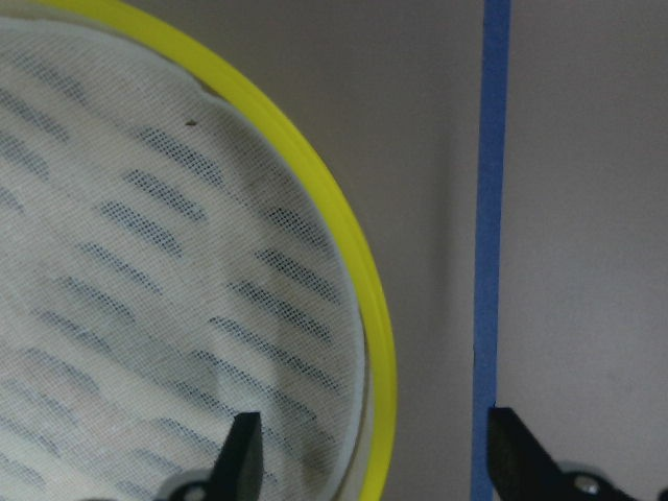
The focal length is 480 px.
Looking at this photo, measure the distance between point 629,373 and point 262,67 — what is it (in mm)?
192

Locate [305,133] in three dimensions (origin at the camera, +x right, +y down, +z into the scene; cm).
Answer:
(-1.3, -4.3, 18.0)

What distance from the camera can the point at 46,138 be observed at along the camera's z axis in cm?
15.4

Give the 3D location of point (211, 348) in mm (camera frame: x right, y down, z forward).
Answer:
(-44, 35, 165)

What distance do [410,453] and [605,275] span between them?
0.108 metres

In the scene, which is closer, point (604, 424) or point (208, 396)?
point (208, 396)

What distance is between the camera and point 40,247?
0.522 ft

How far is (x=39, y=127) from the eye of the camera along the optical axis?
153mm

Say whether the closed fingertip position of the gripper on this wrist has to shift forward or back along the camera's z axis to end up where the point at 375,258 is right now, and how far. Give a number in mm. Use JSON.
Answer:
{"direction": "forward", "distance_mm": 29}

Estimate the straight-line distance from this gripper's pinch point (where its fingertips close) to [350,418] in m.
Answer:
0.011

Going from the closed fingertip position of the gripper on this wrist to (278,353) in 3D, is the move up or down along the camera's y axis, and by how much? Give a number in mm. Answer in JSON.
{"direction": "up", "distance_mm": 23}

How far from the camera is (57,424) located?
168 mm

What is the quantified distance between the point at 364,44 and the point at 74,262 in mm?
127

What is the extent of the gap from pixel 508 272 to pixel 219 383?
117 mm

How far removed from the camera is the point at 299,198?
0.515 ft

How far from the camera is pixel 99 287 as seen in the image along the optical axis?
0.162m

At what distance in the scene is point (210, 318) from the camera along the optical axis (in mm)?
164

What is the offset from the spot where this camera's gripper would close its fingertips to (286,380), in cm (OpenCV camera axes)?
(-2.9, -1.4, 0.8)

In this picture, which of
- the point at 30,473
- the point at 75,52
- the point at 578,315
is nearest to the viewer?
the point at 75,52

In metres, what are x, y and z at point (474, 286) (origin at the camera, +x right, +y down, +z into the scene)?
(0.053, 0.016, 0.192)

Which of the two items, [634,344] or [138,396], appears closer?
[138,396]

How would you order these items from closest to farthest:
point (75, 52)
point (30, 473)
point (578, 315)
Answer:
point (75, 52) → point (30, 473) → point (578, 315)

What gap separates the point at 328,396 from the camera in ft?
0.552

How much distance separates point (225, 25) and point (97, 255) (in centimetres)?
9.2

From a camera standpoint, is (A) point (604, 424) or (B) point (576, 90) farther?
(A) point (604, 424)

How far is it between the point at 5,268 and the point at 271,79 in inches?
4.39

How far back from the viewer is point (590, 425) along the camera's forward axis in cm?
20.3
